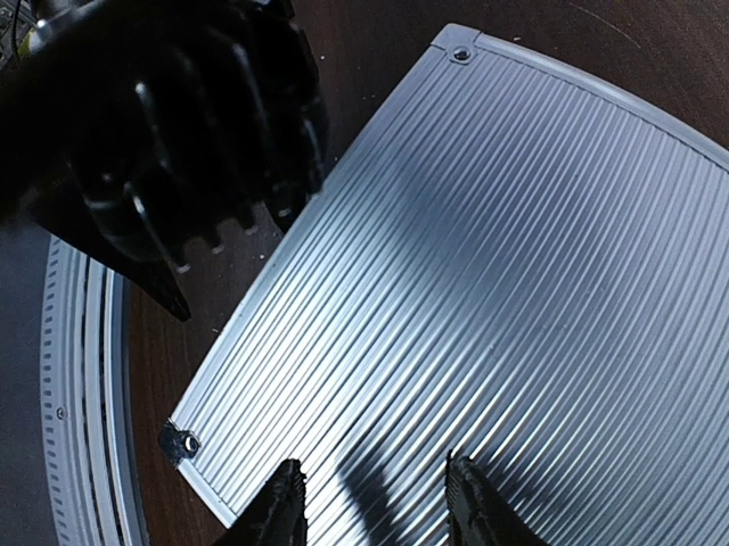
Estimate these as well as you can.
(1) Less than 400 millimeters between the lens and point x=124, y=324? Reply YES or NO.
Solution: YES
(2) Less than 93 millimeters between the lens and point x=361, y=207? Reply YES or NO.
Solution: NO
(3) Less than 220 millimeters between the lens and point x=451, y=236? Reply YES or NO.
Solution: YES
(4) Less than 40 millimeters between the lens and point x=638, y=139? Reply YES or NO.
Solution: NO
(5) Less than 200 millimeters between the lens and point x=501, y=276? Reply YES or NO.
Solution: YES
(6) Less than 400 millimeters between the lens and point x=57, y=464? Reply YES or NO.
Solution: YES
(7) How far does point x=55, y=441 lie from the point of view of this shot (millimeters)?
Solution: 234
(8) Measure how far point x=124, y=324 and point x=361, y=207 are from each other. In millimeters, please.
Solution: 211
